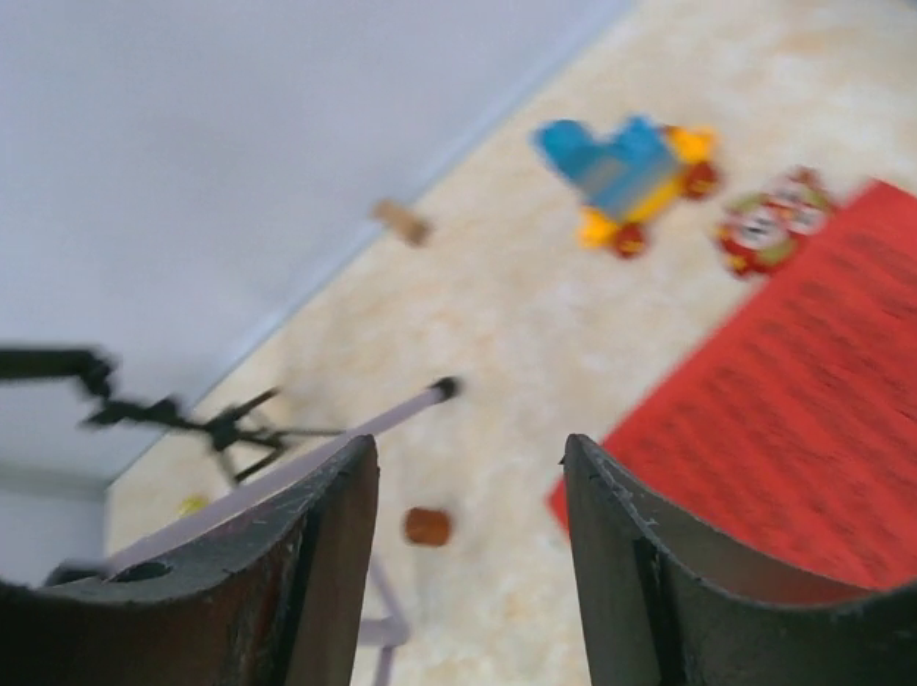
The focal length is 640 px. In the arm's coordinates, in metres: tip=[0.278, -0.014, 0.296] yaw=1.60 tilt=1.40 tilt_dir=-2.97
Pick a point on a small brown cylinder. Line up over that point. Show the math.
Small brown cylinder: pixel (429, 521)
Spot straight below the gripper: (811, 577)
Gap right in the picture ≈ -0.261 m
Gap up in the picture ≈ 0.065 m
Picture right, in the arm's axes = (cos(yaw), sin(yaw)) = (cos(1.60), sin(1.60)) = (-0.029, 1.000)
Picture up, in the arm's axes = (-sin(yaw), cos(yaw)) = (-1.000, -0.029)
Move = gap right × picture right + gap up × picture up = -0.261 × (-0.029, 1.000) + 0.065 × (-1.000, -0.029) = (-0.057, -0.263) m
Goal = tip + move = (0.278, -0.014) + (-0.057, -0.263) = (0.221, -0.277) m
Length of the move = √((-0.057)² + (-0.263)²) = 0.269 m
Lined up already (within 0.02 m)? 0.269 ≥ 0.02, so no
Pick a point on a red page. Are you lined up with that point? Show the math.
Red page: pixel (873, 431)
Spot straight below the gripper: (811, 577)
Gap right in the picture ≈ 0.049 m
Gap up in the picture ≈ 0.071 m
Picture right, in the arm's axes = (cos(yaw), sin(yaw)) = (cos(1.60), sin(1.60)) = (-0.029, 1.000)
Picture up, in the arm's axes = (-sin(yaw), cos(yaw)) = (-1.000, -0.029)
Move = gap right × picture right + gap up × picture up = 0.049 × (-0.029, 1.000) + 0.071 × (-1.000, -0.029) = (-0.072, 0.047) m
Goal = tip + move = (0.278, -0.014) + (-0.072, 0.047) = (0.206, 0.033) m
Length of the move = √((-0.072)² + 0.047²) = 0.086 m
Lined up (within 0.02 m)? 0.086 ≥ 0.02, so no
